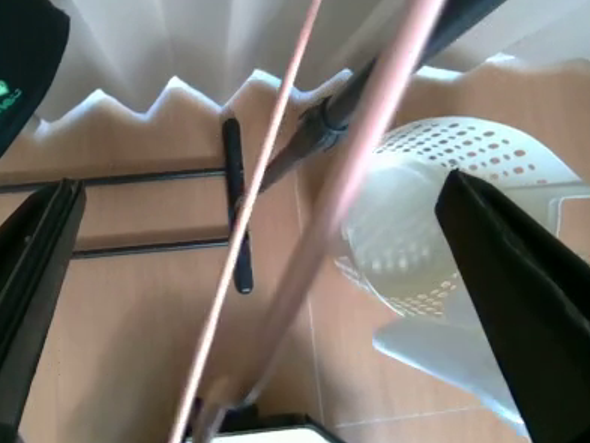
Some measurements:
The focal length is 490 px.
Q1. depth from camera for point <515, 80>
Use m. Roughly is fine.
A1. Roughly 1.33m from the viewpoint.

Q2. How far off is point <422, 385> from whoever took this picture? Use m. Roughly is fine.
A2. 1.23m.

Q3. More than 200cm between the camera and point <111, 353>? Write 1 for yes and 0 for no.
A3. 0

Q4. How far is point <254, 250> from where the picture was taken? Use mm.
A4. Estimated at 1155mm.

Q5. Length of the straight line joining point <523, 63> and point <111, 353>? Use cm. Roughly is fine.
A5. They're about 121cm apart.

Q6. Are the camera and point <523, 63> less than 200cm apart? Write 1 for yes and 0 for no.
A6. 1

